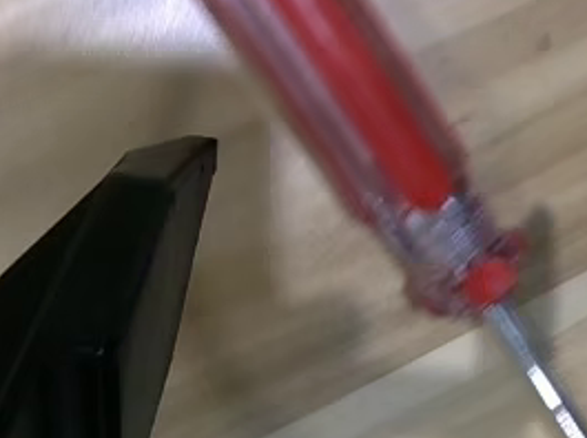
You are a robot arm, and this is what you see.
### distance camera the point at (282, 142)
That's 17 cm.

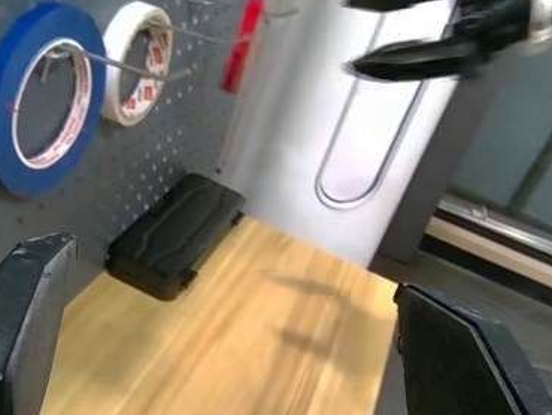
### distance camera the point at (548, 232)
That's 206 cm.

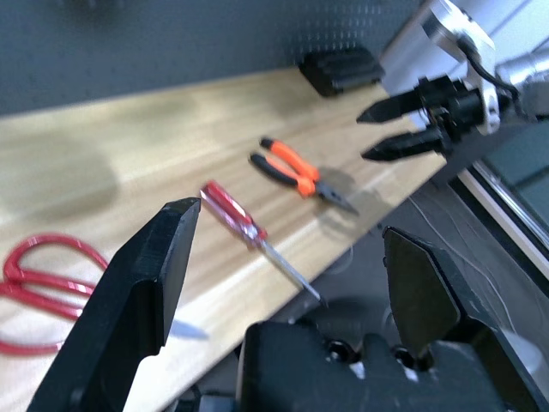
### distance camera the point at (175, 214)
That's 10 cm.

